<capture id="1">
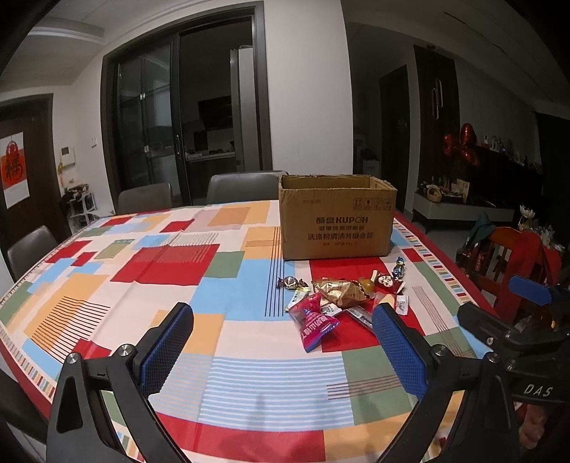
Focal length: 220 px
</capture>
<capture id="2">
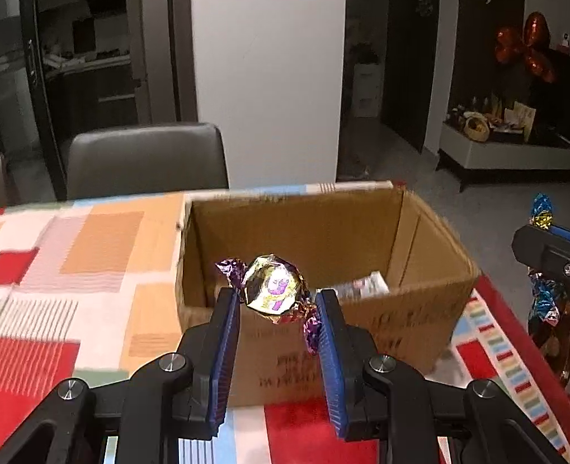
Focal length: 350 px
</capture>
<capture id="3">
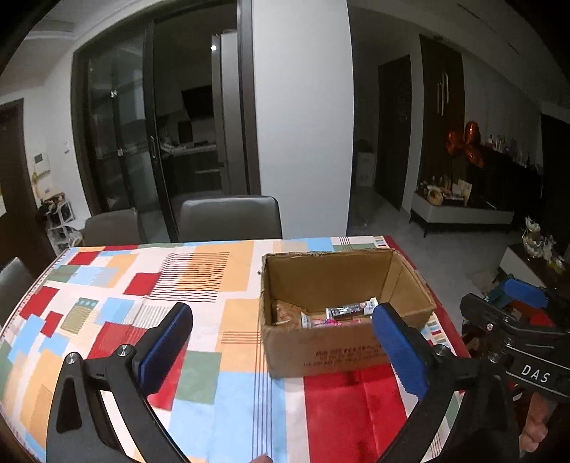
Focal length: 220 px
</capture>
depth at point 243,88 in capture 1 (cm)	141
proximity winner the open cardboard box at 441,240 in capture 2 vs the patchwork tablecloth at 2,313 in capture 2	open cardboard box
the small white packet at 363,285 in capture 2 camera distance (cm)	40
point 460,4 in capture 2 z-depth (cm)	176
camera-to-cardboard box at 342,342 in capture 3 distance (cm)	25
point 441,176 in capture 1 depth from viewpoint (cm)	213
